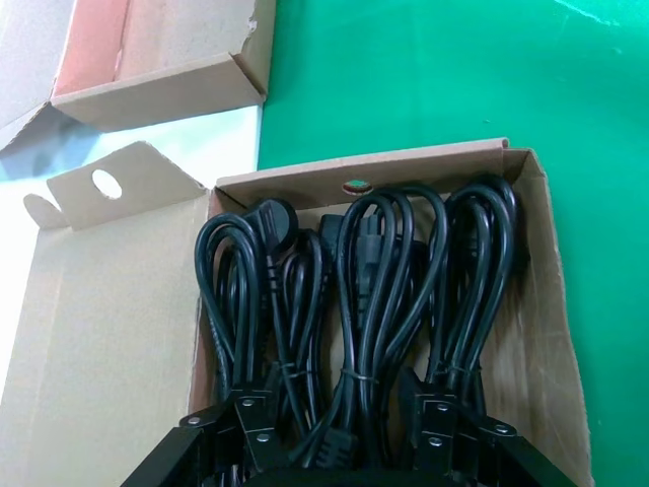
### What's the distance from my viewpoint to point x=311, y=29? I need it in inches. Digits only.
12.5

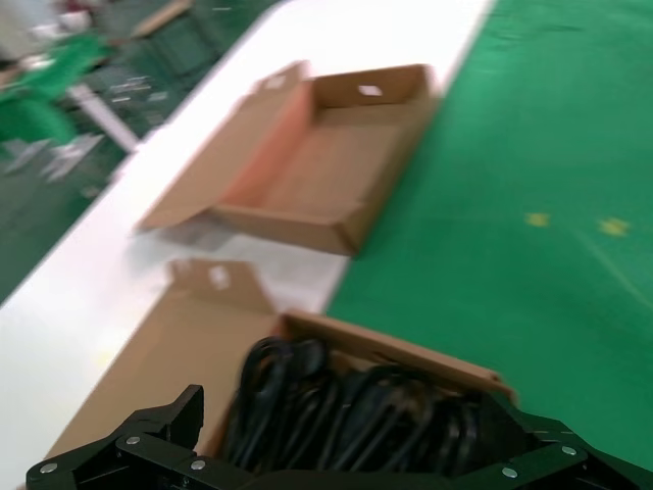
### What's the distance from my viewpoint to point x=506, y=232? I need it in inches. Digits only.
13.3

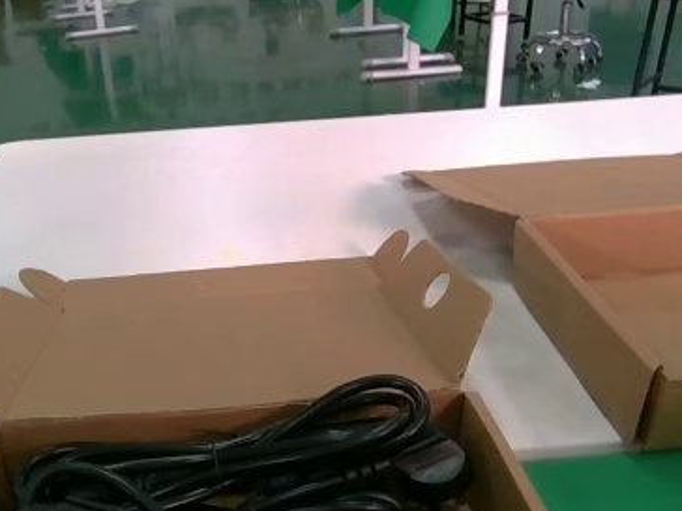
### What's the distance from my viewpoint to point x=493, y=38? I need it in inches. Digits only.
107.4

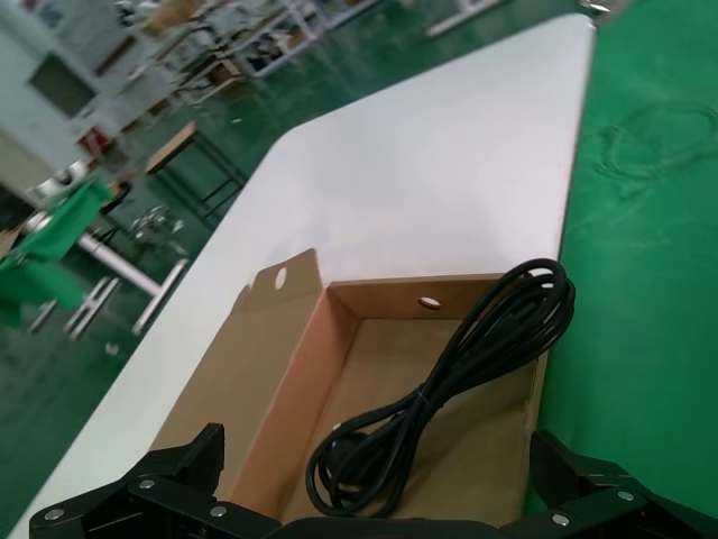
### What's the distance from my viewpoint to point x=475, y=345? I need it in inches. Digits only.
10.1

